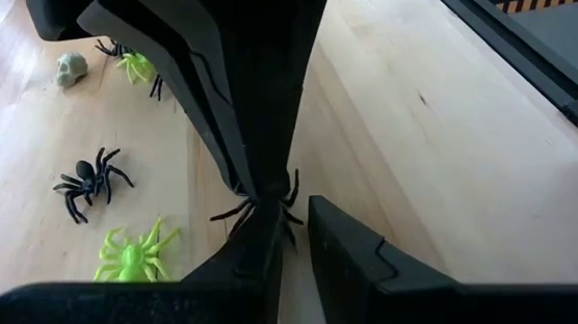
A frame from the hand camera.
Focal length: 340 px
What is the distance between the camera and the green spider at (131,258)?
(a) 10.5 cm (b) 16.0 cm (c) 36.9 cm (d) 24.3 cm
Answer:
(a)
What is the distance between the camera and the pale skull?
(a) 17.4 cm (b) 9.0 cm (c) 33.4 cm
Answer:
(a)
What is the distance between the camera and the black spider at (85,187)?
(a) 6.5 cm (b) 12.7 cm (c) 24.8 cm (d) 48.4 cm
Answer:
(b)
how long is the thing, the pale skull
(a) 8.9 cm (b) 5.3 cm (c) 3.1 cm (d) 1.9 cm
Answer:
(d)
